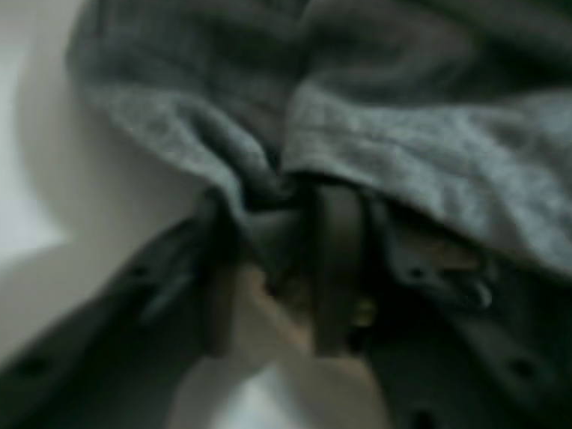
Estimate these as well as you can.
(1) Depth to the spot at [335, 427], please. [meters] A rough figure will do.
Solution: about 0.11 meters
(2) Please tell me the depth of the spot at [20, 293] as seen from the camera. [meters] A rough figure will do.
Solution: about 0.09 meters
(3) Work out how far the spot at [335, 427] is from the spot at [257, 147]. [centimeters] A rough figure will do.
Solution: about 8 centimeters
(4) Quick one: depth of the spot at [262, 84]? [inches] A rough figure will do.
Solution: about 5 inches
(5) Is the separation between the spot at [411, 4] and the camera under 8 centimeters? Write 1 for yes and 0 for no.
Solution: 0
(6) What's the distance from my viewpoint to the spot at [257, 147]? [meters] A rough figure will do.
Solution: about 0.11 meters
